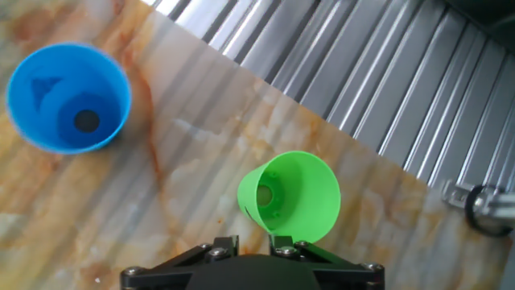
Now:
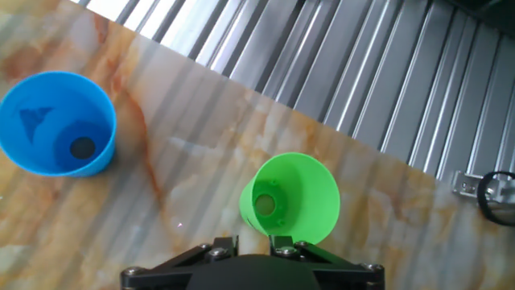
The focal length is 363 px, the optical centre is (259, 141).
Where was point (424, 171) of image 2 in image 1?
[417, 178]
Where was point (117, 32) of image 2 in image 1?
[134, 5]
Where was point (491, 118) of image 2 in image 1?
[487, 132]
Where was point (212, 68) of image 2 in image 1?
[225, 53]
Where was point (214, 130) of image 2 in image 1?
[220, 117]
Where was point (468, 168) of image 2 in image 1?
[460, 176]
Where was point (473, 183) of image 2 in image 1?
[462, 194]
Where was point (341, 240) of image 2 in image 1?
[332, 236]
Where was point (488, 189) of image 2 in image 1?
[476, 202]
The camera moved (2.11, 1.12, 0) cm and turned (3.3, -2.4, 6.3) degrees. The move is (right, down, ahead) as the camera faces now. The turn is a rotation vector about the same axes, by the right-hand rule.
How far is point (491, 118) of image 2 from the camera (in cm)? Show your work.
Match in image 1: (487, 132)
Lens distortion: small
Without the rotation = (487, 132) rotated by (-3.3, 2.4, -6.3) degrees = (507, 126)
Parallax in x = 507 - 491 = 16 px
Pixels from centre = 507 - 259 = 248 px
Depth = (focal length × move right - pixels from centre × move ahead) / parallax = (363 × 2.11 - 248 × 0) / 16 = (765.93 - 0) / 16 = 765.93 / 16 = 47.9 cm
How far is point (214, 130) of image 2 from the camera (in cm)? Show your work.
Match in image 1: (220, 117)
Lens distortion: small
Without the rotation = (220, 117) rotated by (-3.3, 2.4, -6.3) degrees = (234, 142)
Parallax in x = 234 - 214 = 20 px
Pixels from centre = 234 - 259 = -25 px
Depth = (focal length × move right - pixels from centre × move ahead) / parallax = (363 × 2.11 - (-25) × 0) / 20 = (765.93 - 0) / 20 = 765.93 / 20 = 38.3 cm
